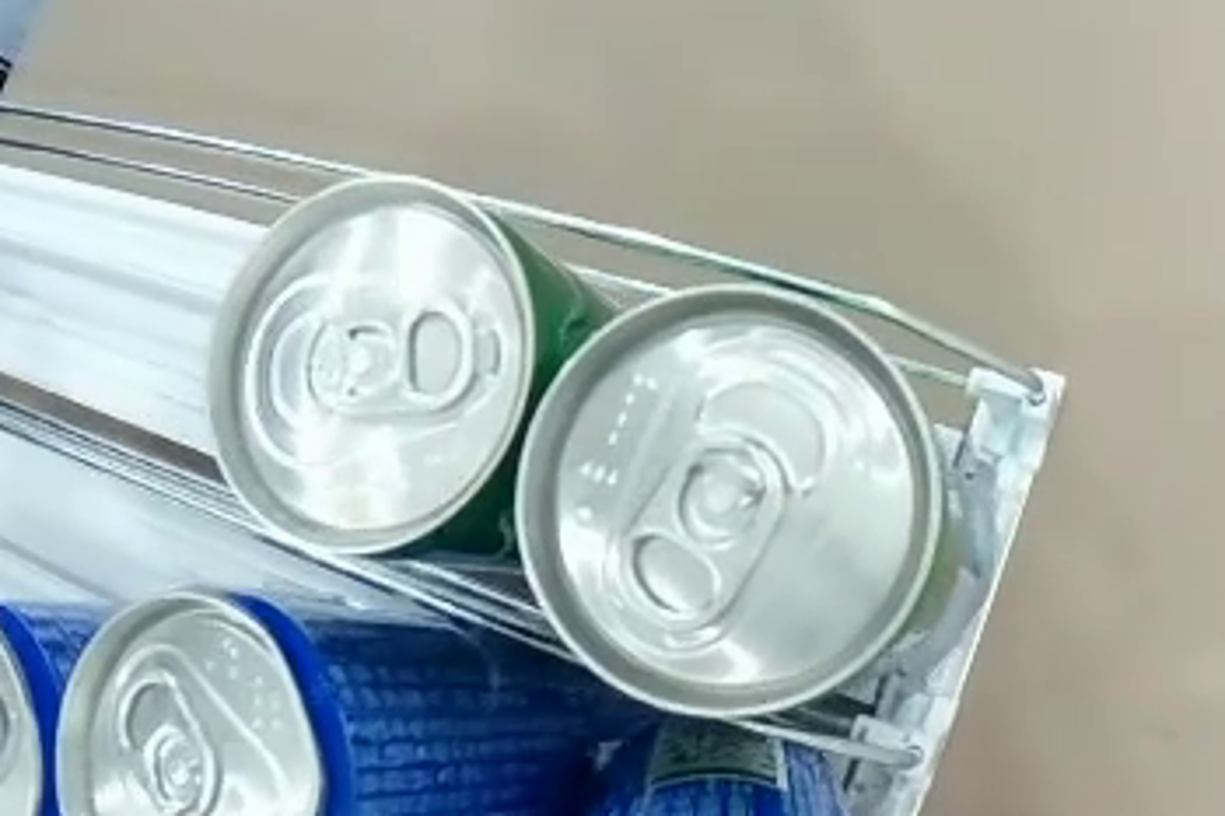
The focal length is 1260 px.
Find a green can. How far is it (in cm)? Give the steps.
Location: (397, 334)
Edge pixels: (319, 546), (463, 197)
Span in pixels = √((463 − 319)² + (546 − 197)²) = 378 px
True span ≈ 5.1 cm
Depth = focal length × true span / span in pixels = 1260 × 5.1 / 378 = 17.0 cm
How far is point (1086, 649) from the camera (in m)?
0.276
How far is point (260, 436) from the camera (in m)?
0.169
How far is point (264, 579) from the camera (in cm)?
32.4
